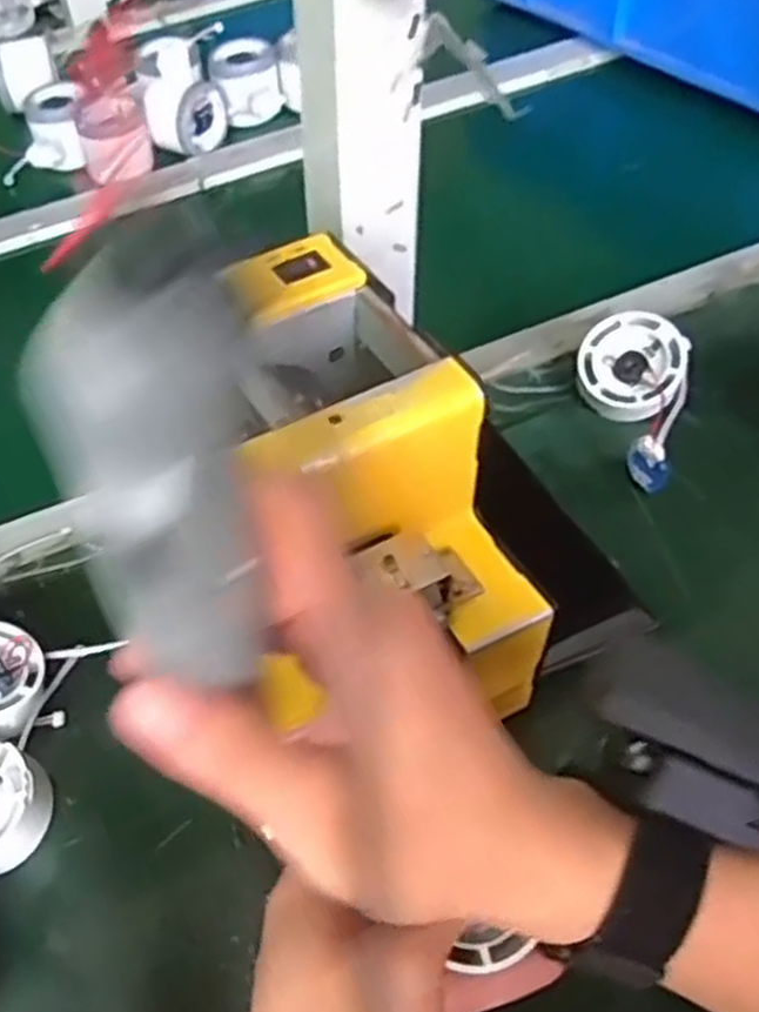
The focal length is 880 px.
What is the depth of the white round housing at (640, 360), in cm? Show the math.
Endpoints: (575, 367), (688, 367)
True span ≈ 6.2 cm
Apparent span = 688 - 575 = 113 px
Depth = focal length · true span / apparent span = 880 · 6.2 / 113 = 48.3 cm
